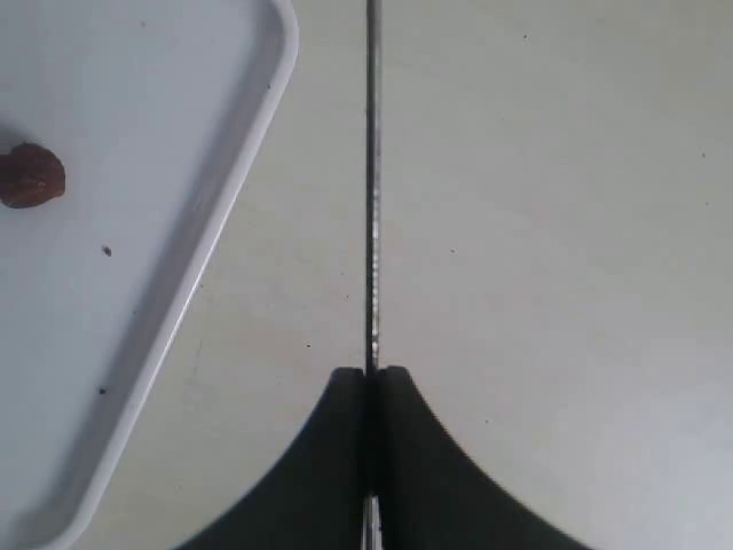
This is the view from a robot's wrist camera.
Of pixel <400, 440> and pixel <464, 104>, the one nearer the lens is pixel <400, 440>.
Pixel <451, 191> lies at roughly 25.7 centimetres from the camera.
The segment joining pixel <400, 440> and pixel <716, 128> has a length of 26.9 centimetres.
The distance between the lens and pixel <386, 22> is 25.2 centimetres.
